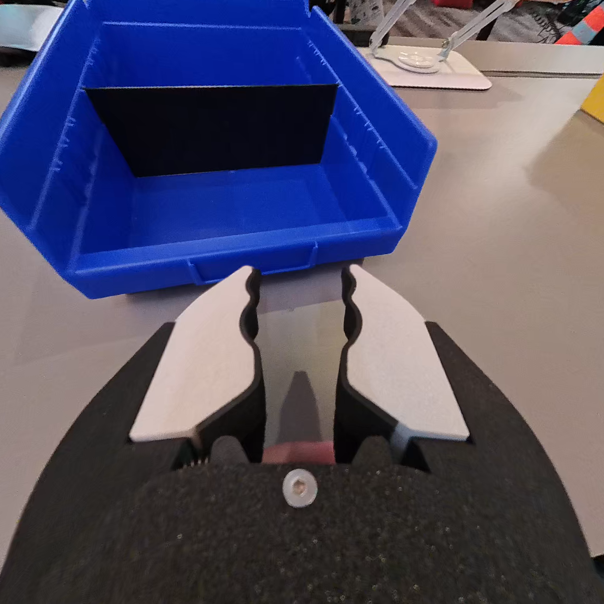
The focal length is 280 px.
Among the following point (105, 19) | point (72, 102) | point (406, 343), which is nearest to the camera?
point (406, 343)

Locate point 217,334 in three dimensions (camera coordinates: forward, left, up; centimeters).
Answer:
(8.8, 2.6, -1.0)

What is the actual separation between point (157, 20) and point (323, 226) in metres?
0.29

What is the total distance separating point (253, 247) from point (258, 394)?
11.1 centimetres

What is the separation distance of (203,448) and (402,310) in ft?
0.23

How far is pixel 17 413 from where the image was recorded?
0.16 m

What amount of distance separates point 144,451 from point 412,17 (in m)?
4.30

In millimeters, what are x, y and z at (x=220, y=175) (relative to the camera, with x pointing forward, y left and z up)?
(275, 80, 125)

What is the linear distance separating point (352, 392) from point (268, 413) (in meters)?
0.12

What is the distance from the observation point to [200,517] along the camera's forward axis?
0.05 metres

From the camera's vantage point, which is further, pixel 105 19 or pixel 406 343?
pixel 105 19

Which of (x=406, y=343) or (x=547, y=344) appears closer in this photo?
(x=406, y=343)

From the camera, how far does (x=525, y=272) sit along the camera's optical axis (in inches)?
9.65

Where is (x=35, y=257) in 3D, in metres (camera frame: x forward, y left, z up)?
(0.214, 0.200, 0.034)

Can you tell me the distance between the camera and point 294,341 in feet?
0.64

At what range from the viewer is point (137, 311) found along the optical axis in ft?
0.65

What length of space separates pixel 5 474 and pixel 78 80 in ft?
0.82

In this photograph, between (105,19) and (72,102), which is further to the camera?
(105,19)

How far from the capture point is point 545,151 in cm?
35.6

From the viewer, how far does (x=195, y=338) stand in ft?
0.28

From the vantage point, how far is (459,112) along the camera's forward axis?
394mm

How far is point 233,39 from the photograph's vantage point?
0.970 ft

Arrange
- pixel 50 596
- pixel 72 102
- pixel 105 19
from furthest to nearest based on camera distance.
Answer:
pixel 105 19
pixel 72 102
pixel 50 596
